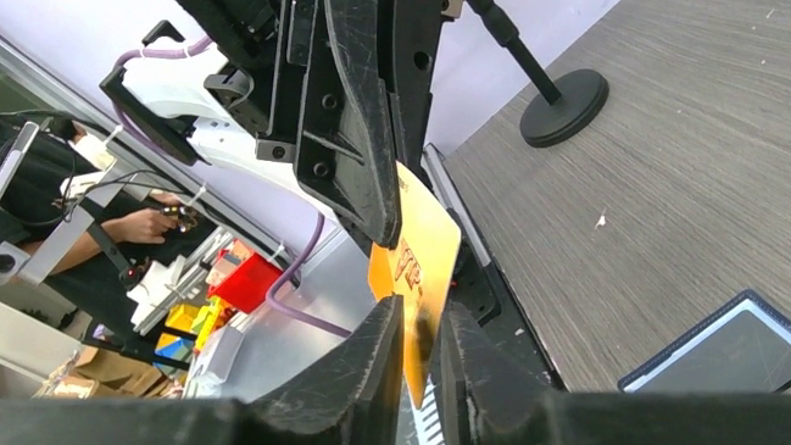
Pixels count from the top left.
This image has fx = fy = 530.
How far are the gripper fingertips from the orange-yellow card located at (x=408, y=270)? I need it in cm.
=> 1.7 cm
